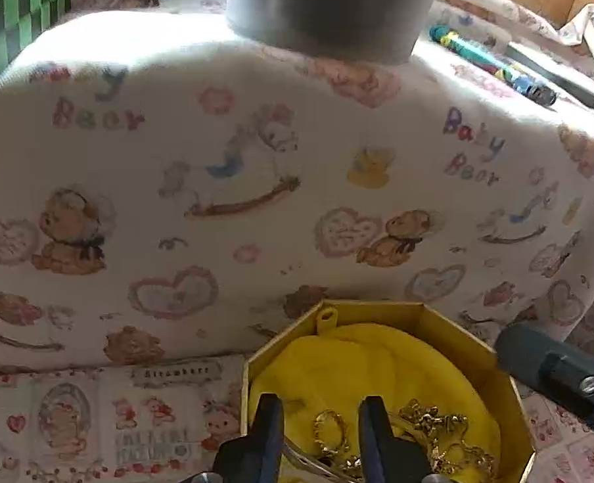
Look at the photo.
**Question:** Camera-wise, the spot at (259, 103) or the spot at (157, 396), which is closer?
**Answer:** The spot at (259, 103) is closer.

**Question:** What is the distance between the camera and the spot at (135, 244)?
**Answer:** I'd estimate 13.7cm.

**Question:** The spot at (238, 407) is it farther from camera than the spot at (37, 71)? (Y/N)
**Answer:** Y

**Question:** Please report the distance between the lens and the spot at (439, 418).
**Answer:** I'd say 15.8cm.

**Question:** Estimate the distance between the camera and the spot at (470, 447).
**Answer:** 14.6cm or so.

